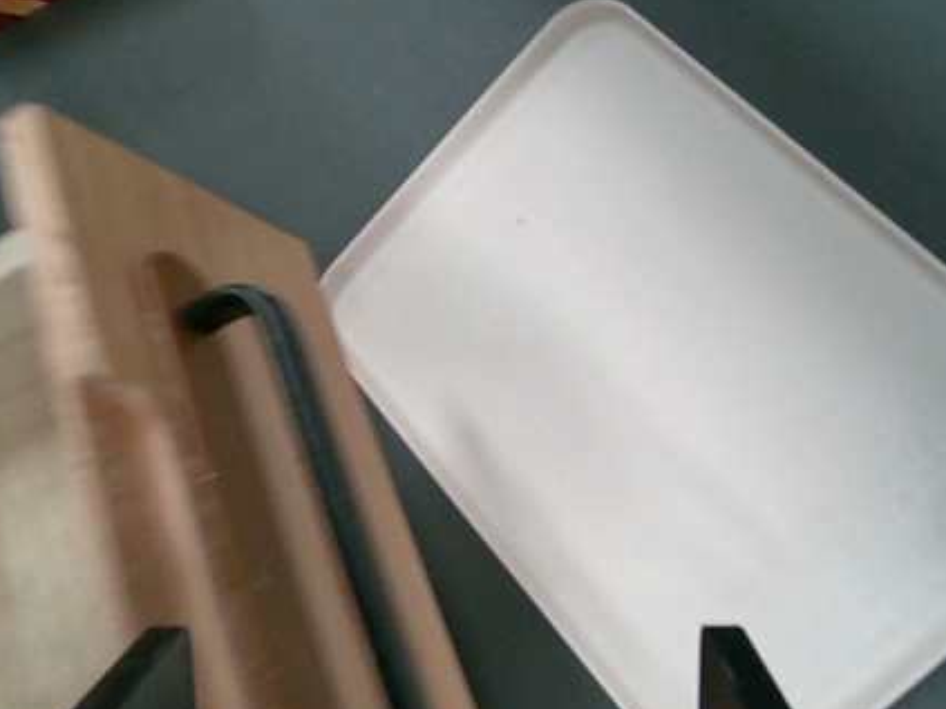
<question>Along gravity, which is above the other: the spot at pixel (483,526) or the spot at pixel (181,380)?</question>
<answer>the spot at pixel (181,380)</answer>
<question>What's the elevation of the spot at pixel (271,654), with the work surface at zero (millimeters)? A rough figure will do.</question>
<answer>269 mm</answer>
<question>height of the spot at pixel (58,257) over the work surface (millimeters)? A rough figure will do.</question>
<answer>299 mm</answer>
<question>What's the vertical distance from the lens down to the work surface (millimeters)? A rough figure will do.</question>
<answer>470 mm</answer>
